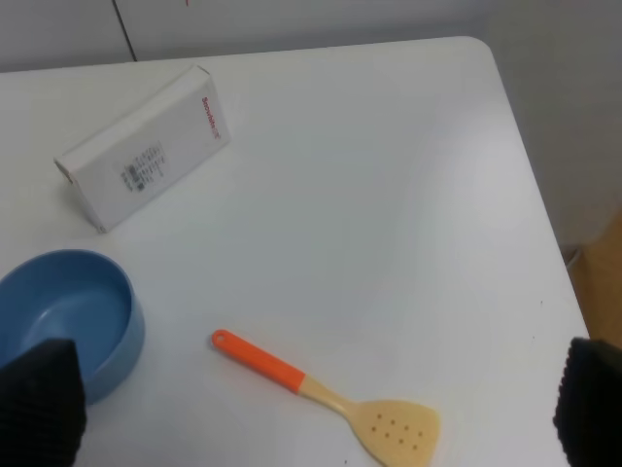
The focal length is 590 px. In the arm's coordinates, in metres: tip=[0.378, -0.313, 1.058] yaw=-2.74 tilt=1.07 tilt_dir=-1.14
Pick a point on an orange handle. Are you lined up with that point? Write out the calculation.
Orange handle: at (267, 364)
Where the gripper would land if lowered straight down: below the picture
Error right in the picture ≈ -0.040 m
Error up in the picture ≈ 0.147 m
Picture right, in the arm's axes = (cos(yaw), sin(yaw)) = (cos(-2.74), sin(-2.74)) = (-0.920, -0.391)
Picture up, in the arm's axes = (-sin(yaw), cos(yaw)) = (0.391, -0.920)
Move = error right × picture right + error up × picture up = -0.040 × (-0.920, -0.391) + 0.147 × (0.391, -0.920) = (0.094, -0.120) m
New position = tip + move = (0.378, -0.313) + (0.094, -0.120) = (0.472, -0.433) m
Length of the move = √(0.094² + (-0.120)²) = 0.152 m
Lined up (within 0.02 m)? 0.152 ≥ 0.02, so no
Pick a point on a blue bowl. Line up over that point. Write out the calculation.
Blue bowl: at (58, 311)
Where the gripper would land if lowered straight down: below the picture
Error right in the picture ≈ -0.209 m
Error up in the picture ≈ 0.202 m
Picture right, in the arm's axes = (cos(yaw), sin(yaw)) = (cos(-2.74), sin(-2.74)) = (-0.920, -0.391)
Picture up, in the arm's axes = (-sin(yaw), cos(yaw)) = (0.391, -0.920)
Move = error right × picture right + error up × picture up = -0.209 × (-0.920, -0.391) + 0.202 × (0.391, -0.920) = (0.271, -0.104) m
New position = tip + move = (0.378, -0.313) + (0.271, -0.104) = (0.649, -0.417) m
Length of the move = √(0.271² + (-0.104)²) = 0.290 m
Already lined up (within 0.02 m)? 0.290 ≥ 0.02, so no
